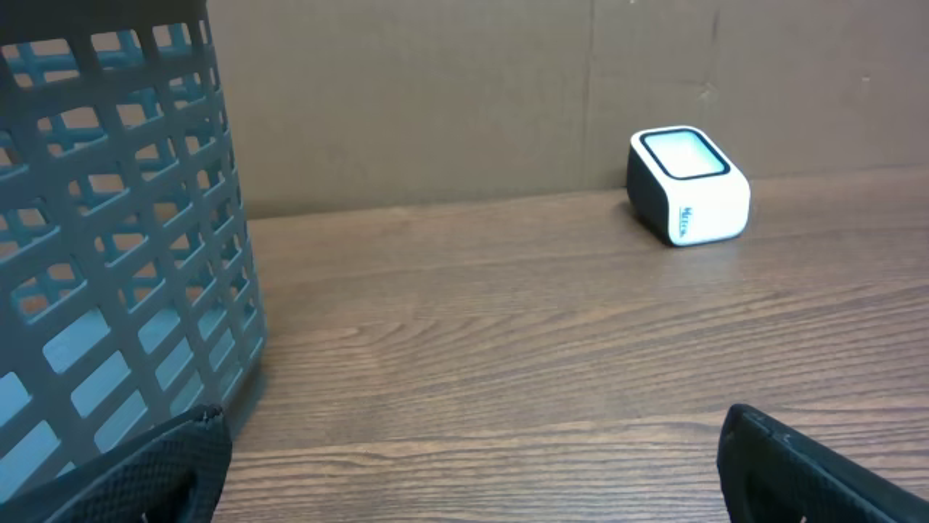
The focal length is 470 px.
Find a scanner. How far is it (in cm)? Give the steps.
Position in the image: (690, 185)
Edges: (626, 186), (749, 186)
Size in pixels = 749 - 626 = 123 px
True size ≈ 12.8 cm
Distance from the camera = focal length * true size / size in pixels = 470 * 12.8 / 123 = 48.9 cm
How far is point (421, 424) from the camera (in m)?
0.311
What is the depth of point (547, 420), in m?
0.307
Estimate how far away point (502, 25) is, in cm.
54.0
